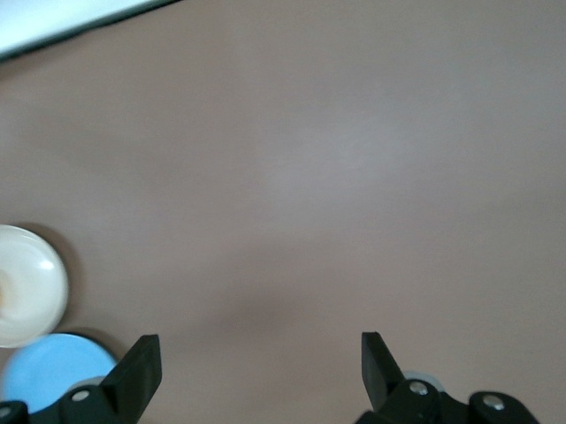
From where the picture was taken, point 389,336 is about 54.4 cm away.
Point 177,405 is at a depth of 57.6 cm.
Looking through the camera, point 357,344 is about 54.8 cm away.
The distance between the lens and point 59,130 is 56.6 cm.
